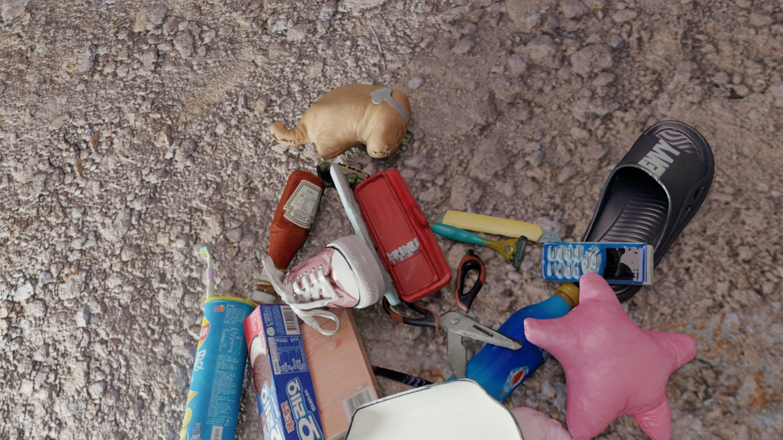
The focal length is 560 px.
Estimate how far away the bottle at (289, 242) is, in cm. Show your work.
Opposite edges: (311, 172), (258, 304)
True size parallel to the image plane ≈ 21.0 cm
Size in pixels = sqrt((311 - 258)^2 + (304 - 172)^2) = 142 px
Distance from the camera = focal length * true size / size in pixels = 560 * 21.0 / 142 = 82.8 cm
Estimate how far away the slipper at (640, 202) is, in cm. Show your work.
Opposite edges: (680, 121), (628, 241)
True size parallel to the image plane ≈ 16.1 cm
Size in pixels = sqrt((680 - 628)^2 + (241 - 121)^2) = 131 px
Distance from the camera = focal length * true size / size in pixels = 560 * 16.1 / 131 = 68.8 cm
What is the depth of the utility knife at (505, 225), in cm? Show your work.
Opposite edges: (437, 216), (559, 237)
True size parallel to the image plane ≈ 16.9 cm
Size in pixels = sqrt((559 - 437)^2 + (237 - 216)^2) = 124 px
Distance from the camera = focal length * true size / size in pixels = 560 * 16.9 / 124 = 76.3 cm
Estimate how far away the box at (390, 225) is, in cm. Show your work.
Opposite edges: (336, 165), (410, 302)
True size parallel to the image plane ≈ 20.5 cm
Size in pixels = sqrt((410 - 336)^2 + (302 - 165)^2) = 156 px
Distance from the camera = focal length * true size / size in pixels = 560 * 20.5 / 156 = 73.6 cm
